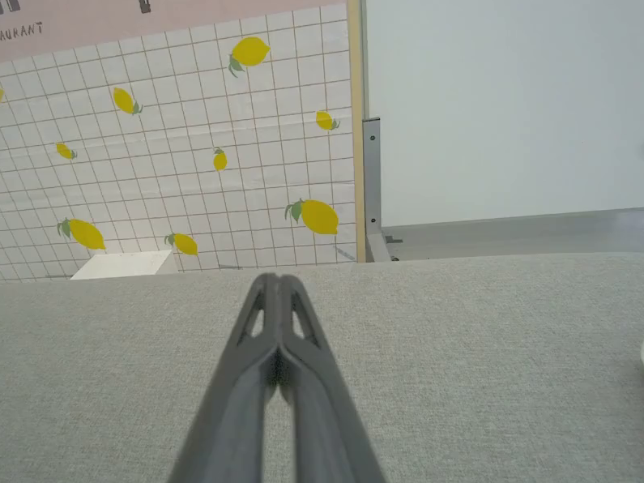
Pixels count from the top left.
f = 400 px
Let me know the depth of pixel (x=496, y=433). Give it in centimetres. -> 22.3 centimetres
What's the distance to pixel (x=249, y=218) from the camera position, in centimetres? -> 91.3 centimetres
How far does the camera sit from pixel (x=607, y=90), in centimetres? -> 98.3 centimetres
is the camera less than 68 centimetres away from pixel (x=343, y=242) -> no
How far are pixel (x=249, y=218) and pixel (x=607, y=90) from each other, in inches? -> 34.0 inches
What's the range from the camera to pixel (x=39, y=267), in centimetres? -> 98.6 centimetres
